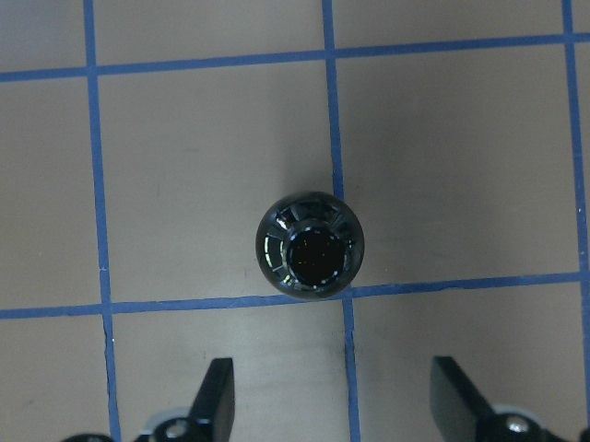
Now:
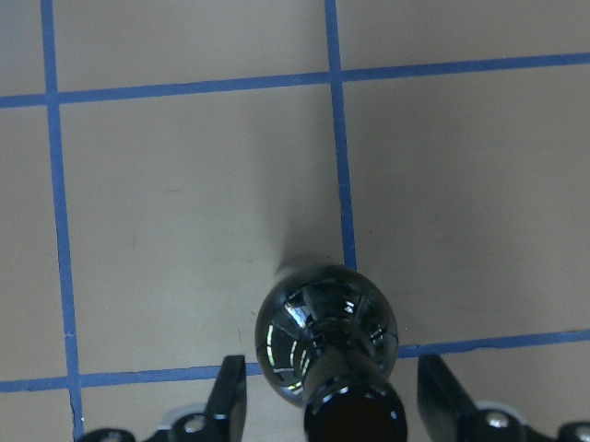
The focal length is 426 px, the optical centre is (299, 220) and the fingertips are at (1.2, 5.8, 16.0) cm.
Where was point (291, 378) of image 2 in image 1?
[284, 271]
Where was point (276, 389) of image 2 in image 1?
[275, 285]
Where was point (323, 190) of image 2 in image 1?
[317, 150]
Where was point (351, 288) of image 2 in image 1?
[332, 207]
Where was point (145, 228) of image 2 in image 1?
[168, 181]
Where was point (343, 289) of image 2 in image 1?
[325, 207]
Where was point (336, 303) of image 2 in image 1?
[318, 215]
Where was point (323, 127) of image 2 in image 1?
[318, 97]
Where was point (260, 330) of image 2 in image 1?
[259, 243]
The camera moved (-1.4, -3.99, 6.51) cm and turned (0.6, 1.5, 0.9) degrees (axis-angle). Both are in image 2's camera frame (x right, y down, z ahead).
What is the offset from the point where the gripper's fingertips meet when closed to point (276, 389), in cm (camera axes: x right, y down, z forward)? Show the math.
Same point in image 1: (275, 285)
Lens distortion: small
Without the rotation = (275, 285) rotated by (-0.6, -1.5, -0.9) degrees = (265, 290)
Shift in y = 290 − 389 = -99 px
Pixels from centre = 290 − 220 = 70 px
Depth = (focal length × move down − pixels from centre × move ahead) / shift = (426 × (-3.99) − 70 × 6.51) / (-99) = (-1699.74 − 455.7) / (-99) = -2155.44 / (-99) = 21.8 cm
Right of the camera = (x − centre x) × depth / focal length = (276 − 299) × 21.8 / 426 = -1.2 cm
Down from the camera = (y − centre y) × depth / focal length = (389 − 220) × 21.8 / 426 = 8.6 cm
Offset = (right, down, depth) − fingertips = (-1.2, 8.6, 21.8) − (1.2, 5.8, 16.0) = (-2.4, 2.8, 5.8) cm
Would closing now pinch that exact spot? no
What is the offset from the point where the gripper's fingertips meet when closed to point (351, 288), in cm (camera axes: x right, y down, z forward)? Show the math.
Same point in image 1: (332, 207)
Lens distortion: small
Without the rotation = (332, 207) rotated by (-0.6, -1.5, -0.9) degrees = (321, 211)
Shift in y = 211 − 288 = -77 px
Pixels from centre = 211 − 220 = -9 px
Depth = (focal length × move down − pixels from centre × move ahead) / shift = (426 × (-3.99) − (-9) × 6.51) / (-77) = (-1699.74 − (-58.59)) / (-77) = -1641.15 / (-77) = 21.3 cm
Right of the camera = (x − centre x) × depth / focal length = (351 − 299) × 21.3 / 426 = 2.6 cm
Down from the camera = (y − centre y) × depth / focal length = (288 − 220) × 21.3 / 426 = 3.4 cm
Offset = (right, down, depth) − fingertips = (2.6, 3.4, 21.3) − (1.2, 5.8, 16.0) = (1.4, -2.4, 5.3) cm
Would closing now pinch that exact spot? no
